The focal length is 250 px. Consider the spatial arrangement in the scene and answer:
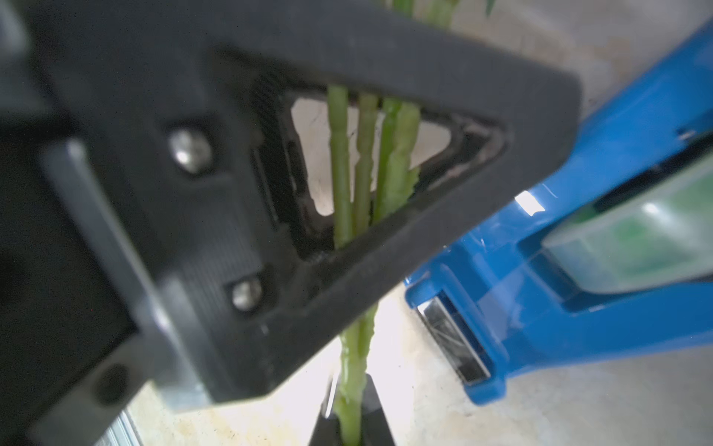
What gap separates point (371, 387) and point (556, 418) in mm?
79

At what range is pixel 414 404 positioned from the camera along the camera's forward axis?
125 millimetres

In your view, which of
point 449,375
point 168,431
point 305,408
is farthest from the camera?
point 168,431

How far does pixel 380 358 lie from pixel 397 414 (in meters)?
0.03

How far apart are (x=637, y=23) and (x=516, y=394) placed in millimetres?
131

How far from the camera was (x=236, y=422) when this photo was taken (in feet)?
0.61

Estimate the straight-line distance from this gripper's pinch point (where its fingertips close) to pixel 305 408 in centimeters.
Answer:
8.7

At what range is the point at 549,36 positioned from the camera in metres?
0.09

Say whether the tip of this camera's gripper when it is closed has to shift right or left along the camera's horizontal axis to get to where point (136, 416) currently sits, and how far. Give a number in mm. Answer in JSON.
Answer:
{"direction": "left", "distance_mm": 225}

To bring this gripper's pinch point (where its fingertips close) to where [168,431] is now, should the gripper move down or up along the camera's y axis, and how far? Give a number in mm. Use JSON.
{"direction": "down", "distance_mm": 124}

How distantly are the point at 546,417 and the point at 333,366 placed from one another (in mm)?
100

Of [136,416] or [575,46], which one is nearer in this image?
[575,46]

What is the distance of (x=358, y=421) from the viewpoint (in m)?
0.07

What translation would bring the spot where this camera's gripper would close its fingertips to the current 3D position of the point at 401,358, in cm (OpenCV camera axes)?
(2.4, 1.0, 3.1)

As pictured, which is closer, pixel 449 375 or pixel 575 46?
pixel 575 46

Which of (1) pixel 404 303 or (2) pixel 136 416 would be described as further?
(2) pixel 136 416

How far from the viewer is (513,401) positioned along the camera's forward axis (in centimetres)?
10.5

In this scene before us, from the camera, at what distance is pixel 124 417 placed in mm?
268

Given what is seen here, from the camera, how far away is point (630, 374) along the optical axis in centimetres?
8.8

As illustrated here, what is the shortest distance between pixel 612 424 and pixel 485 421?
43 millimetres

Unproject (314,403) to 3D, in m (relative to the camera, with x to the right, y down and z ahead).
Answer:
(-0.024, 0.099, 0.153)

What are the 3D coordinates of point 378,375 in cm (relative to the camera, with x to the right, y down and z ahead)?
(1.4, 7.2, 13.2)

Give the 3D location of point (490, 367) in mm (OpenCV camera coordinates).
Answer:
(46, 43, 84)

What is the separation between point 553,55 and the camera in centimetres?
9.0

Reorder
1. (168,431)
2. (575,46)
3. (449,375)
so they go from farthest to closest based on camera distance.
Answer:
(168,431) > (449,375) > (575,46)

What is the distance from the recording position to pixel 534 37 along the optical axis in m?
0.09
